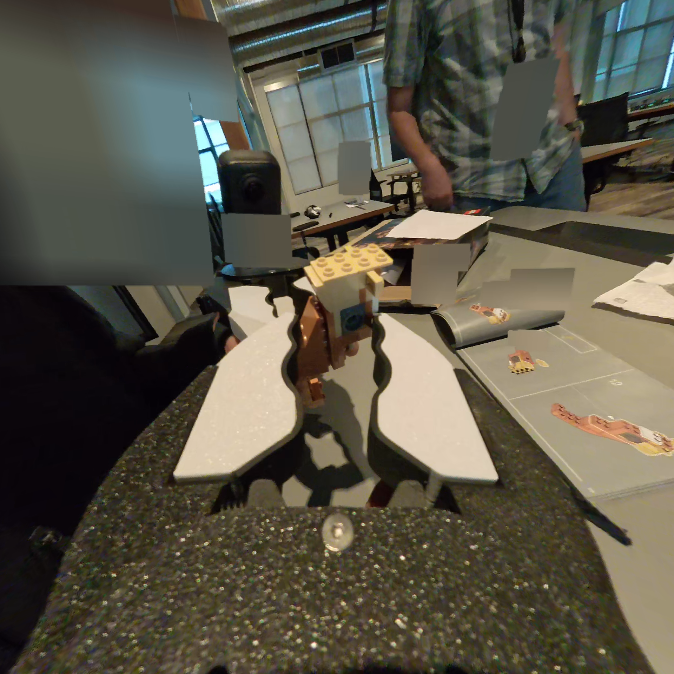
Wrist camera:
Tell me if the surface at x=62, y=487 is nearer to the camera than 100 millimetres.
No

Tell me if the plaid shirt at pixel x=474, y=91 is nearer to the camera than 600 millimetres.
No

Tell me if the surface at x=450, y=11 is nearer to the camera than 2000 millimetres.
Yes

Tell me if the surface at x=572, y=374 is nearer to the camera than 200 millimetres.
No

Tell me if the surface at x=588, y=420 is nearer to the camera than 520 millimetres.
Yes

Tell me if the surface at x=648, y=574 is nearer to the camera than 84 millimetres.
No

